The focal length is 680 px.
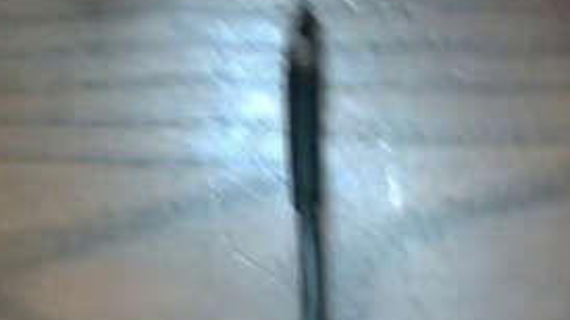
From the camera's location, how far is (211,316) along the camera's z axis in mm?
181

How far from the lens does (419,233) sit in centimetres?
16.1

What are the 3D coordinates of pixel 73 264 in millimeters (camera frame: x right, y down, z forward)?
(-56, 28, 173)

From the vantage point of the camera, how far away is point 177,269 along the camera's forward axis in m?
0.172

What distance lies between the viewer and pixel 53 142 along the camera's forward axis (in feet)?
0.500

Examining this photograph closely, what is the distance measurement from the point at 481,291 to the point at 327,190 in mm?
47

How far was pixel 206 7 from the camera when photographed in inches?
5.26

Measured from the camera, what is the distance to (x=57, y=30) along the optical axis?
13.7cm

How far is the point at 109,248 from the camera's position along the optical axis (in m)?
0.169

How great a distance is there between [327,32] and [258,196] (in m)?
0.043

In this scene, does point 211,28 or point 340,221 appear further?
point 340,221

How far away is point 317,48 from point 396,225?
48 millimetres

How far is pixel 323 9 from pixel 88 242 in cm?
8.5

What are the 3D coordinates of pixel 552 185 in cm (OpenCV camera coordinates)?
(5.7, 0.6, 15.2)

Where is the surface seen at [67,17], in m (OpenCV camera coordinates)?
(-0.045, -0.030, 0.136)

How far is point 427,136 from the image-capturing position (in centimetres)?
14.7

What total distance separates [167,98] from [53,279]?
0.067 metres

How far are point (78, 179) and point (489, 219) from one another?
9.6cm

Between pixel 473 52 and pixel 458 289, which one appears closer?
pixel 473 52

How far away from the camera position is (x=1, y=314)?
0.186 metres

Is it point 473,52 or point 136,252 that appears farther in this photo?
point 136,252
